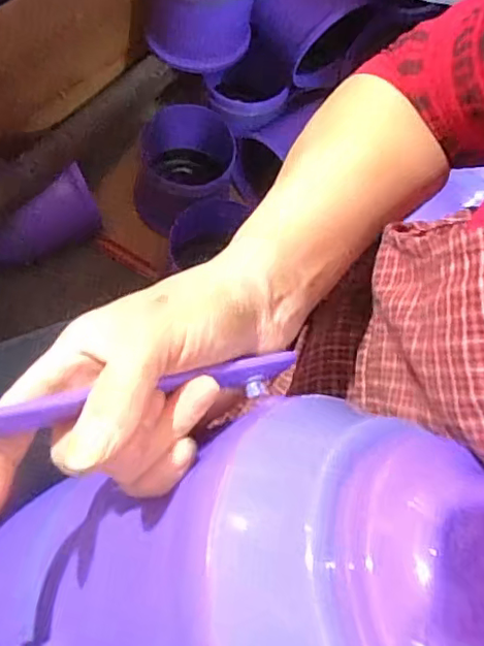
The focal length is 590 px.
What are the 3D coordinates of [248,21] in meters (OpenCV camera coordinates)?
(0.010, -0.416, 0.774)

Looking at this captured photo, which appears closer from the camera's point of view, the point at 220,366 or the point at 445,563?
the point at 445,563

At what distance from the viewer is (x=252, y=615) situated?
9.18 inches

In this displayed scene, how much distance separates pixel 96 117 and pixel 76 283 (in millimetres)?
270

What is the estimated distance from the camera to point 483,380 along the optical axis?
0.745 feet

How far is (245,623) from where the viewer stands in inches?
9.13

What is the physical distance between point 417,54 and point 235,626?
0.30m

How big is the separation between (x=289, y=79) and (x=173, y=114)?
190 millimetres

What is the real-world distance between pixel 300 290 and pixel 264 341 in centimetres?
3.8

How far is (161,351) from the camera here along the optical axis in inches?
9.08

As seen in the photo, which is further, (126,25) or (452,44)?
(126,25)

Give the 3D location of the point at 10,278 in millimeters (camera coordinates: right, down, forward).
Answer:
(-352, -68, 864)

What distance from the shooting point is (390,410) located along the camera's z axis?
0.31 metres

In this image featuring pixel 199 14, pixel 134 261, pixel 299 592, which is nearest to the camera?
pixel 299 592

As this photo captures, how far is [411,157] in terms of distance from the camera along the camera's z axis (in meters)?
0.34

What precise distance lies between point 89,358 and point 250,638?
0.380 feet

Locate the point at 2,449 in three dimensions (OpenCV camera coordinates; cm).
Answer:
(-9.5, 4.9, 23.2)

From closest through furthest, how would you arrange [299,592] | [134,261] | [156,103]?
1. [299,592]
2. [156,103]
3. [134,261]

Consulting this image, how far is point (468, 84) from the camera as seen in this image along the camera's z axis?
306 millimetres

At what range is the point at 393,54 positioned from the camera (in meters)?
0.36

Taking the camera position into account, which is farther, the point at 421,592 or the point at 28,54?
the point at 28,54

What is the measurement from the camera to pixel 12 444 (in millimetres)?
236

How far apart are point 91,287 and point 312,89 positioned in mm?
476
